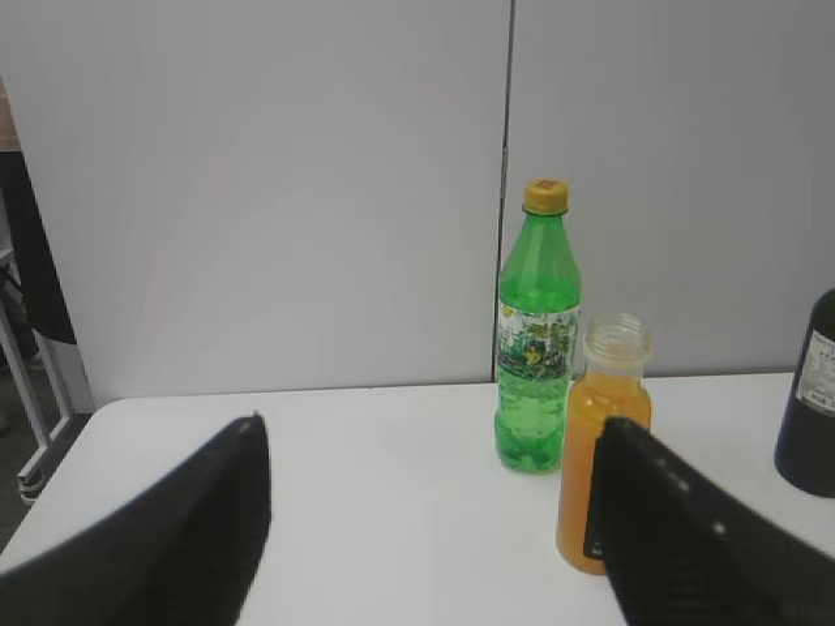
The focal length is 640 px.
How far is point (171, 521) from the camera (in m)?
0.082
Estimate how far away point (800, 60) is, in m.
0.528
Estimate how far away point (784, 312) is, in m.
0.643
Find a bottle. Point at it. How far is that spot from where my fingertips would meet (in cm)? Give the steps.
Where the fingertips would meet: pixel (433, 467), depth ~ 12.0 cm
Bottle: pixel (540, 290), depth ~ 45.0 cm
Ahead = object depth - fingertip depth = 45.0 - 12.0 = 33.0 cm
Right of the fingertips ~ 8.1 cm
Down from the fingertips ~ -3.6 cm
Total distance = sqrt(ahead**2 + right**2 + down**2) = sqrt(33.0**2 + 8.1**2 + (-3.6)**2) = 34.2 cm
